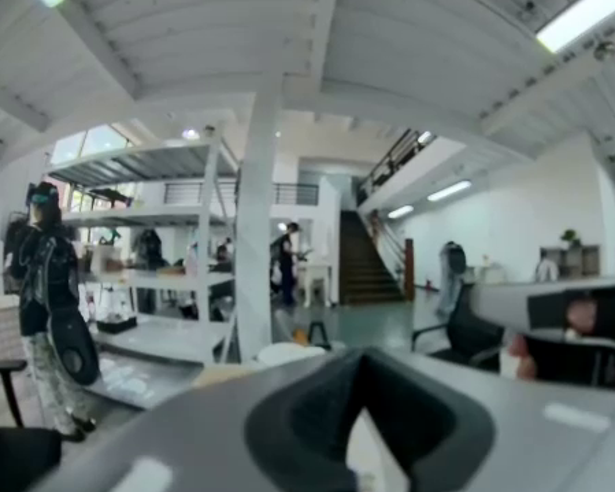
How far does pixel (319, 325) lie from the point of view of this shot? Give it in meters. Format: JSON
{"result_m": 1.64}
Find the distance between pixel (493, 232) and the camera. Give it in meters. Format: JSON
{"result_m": 2.61}
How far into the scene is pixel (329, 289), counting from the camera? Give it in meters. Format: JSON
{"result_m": 3.49}
